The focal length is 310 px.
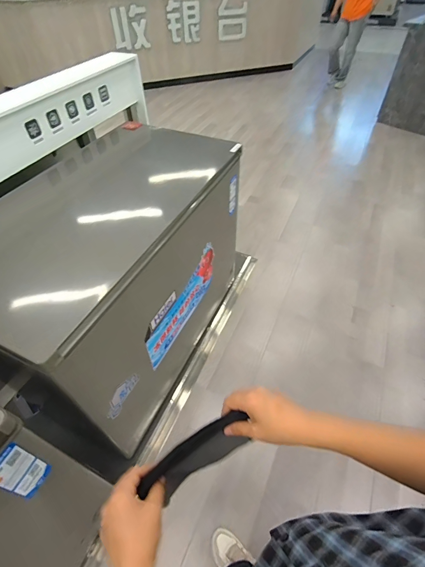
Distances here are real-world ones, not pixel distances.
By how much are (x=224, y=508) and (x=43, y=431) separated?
0.862 meters

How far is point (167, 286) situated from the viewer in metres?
1.886

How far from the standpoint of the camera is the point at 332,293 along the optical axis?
1926mm

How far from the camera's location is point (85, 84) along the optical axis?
1.401 metres

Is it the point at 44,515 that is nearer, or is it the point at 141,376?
the point at 44,515

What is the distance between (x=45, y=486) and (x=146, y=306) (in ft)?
3.144

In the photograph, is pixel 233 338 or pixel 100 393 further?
pixel 233 338

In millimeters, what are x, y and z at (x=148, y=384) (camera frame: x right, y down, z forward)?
(-374, 588, 1783)

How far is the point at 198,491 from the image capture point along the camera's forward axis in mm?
1284

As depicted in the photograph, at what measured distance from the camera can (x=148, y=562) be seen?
34.3 centimetres

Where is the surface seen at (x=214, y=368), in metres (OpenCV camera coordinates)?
(0.010, 0.468, 1.672)

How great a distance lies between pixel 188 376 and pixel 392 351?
1113 mm

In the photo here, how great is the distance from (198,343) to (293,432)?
1.324 metres

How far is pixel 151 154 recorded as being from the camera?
154.2 cm

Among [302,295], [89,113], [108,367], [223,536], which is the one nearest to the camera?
[223,536]

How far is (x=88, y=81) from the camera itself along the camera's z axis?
1.417 m

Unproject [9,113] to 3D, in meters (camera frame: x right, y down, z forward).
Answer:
(-0.769, -0.643, 1.154)

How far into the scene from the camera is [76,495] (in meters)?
1.224

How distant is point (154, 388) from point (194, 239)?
3.028ft

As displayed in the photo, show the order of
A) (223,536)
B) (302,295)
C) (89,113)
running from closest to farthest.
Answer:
(223,536)
(89,113)
(302,295)

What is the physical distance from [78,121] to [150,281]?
2.909 ft

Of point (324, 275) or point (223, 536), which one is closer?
point (223, 536)

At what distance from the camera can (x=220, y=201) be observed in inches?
70.01
